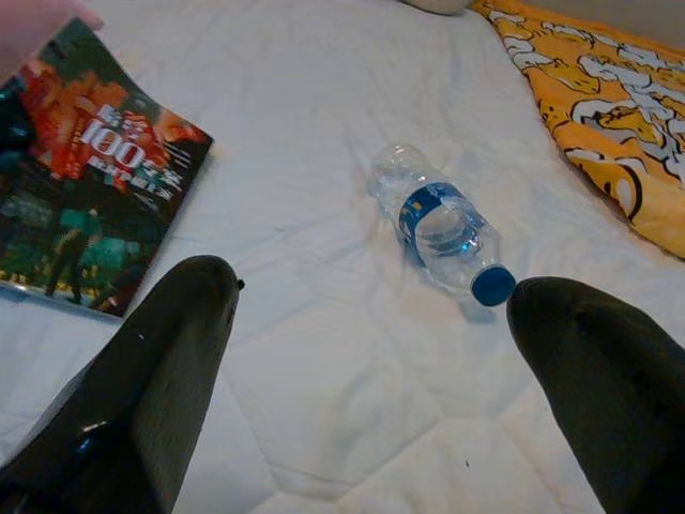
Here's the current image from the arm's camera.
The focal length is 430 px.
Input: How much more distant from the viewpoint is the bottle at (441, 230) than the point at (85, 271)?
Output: 6.0 cm
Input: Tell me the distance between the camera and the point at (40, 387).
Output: 25.5 cm
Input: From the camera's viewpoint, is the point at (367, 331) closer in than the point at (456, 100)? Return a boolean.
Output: true
